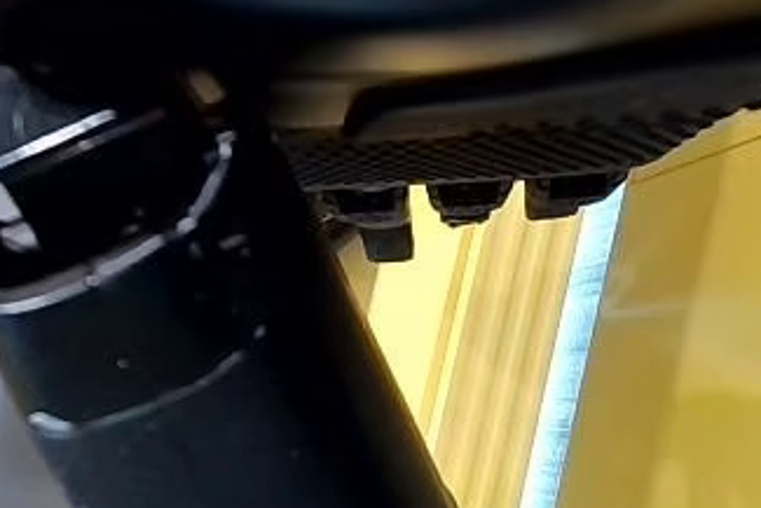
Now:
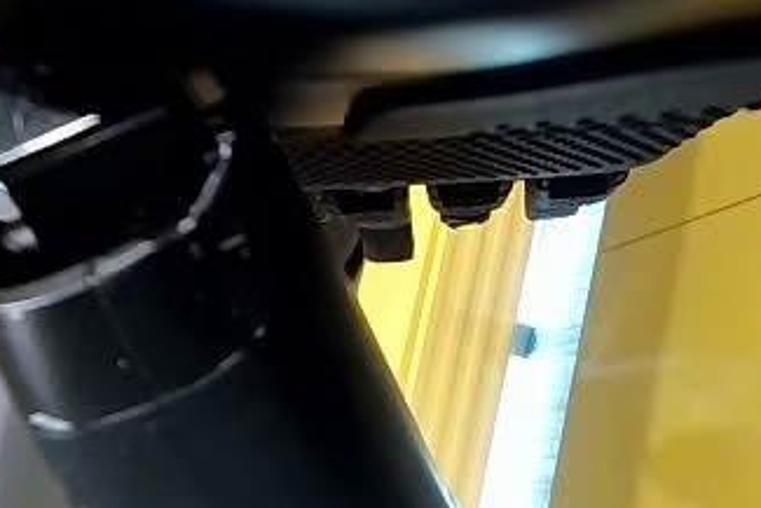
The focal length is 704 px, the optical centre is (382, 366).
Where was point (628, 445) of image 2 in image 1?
[655, 387]
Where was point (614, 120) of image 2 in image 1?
on the gripper
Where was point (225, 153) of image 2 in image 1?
on the gripper
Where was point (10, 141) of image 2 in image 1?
on the gripper
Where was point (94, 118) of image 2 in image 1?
on the gripper
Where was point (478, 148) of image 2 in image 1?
on the gripper
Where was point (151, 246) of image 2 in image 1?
on the gripper
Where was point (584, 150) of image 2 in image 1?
on the gripper
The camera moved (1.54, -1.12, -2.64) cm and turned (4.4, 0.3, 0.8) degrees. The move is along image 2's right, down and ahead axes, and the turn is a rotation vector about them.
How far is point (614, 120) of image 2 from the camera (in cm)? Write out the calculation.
Match in image 1: it moves with the camera, so can't triangulate
Depth by eye ≈ 6.7 cm
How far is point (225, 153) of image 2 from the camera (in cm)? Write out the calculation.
Match in image 1: it moves with the camera, so can't triangulate
Depth by eye ≈ 5.8 cm
